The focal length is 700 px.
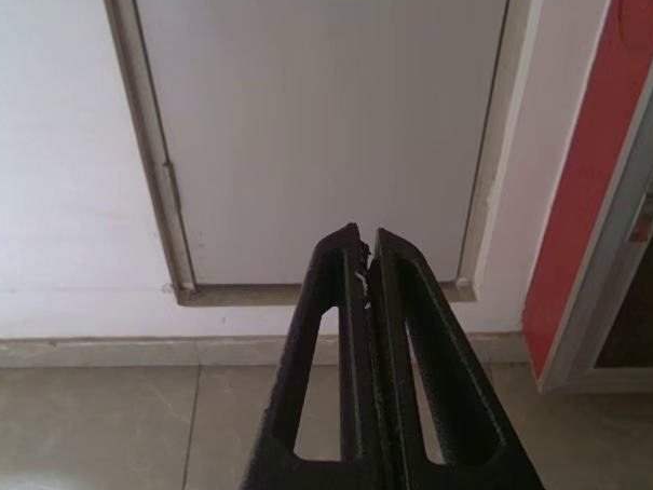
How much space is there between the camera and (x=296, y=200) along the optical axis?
3.923ft

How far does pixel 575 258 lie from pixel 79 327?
92.0 centimetres

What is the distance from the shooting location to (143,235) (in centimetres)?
120.9

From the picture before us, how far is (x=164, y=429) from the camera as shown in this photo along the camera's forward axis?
1337 mm

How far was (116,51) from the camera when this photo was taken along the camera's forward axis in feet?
3.182

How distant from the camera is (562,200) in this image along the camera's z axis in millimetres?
1103

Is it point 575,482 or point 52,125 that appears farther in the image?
point 575,482

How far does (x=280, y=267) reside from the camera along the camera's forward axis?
4.295ft

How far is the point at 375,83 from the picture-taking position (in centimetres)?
104.7

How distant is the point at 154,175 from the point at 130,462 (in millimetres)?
544

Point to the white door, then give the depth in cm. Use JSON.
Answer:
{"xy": [312, 80], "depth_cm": 104.2}

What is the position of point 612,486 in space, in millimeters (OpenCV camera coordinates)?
(503, 426, 1249)

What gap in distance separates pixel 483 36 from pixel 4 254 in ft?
2.854

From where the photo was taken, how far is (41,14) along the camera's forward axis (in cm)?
93.4

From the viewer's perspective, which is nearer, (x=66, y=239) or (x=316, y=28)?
(x=316, y=28)

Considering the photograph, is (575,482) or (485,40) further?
(575,482)

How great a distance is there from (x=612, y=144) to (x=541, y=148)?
17.2cm

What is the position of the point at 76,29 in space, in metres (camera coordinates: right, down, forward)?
(-0.334, -0.286, 0.949)
